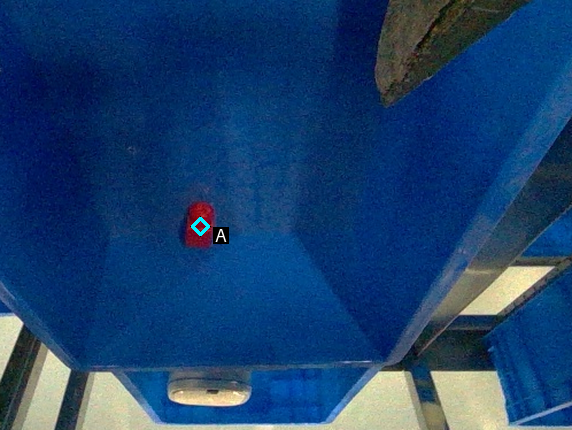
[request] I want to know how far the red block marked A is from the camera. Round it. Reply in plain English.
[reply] From the look of it, the red block marked A is 54 cm from the camera.
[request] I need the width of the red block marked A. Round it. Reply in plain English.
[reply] To grasp the red block marked A, the gripper must open about 4 cm.
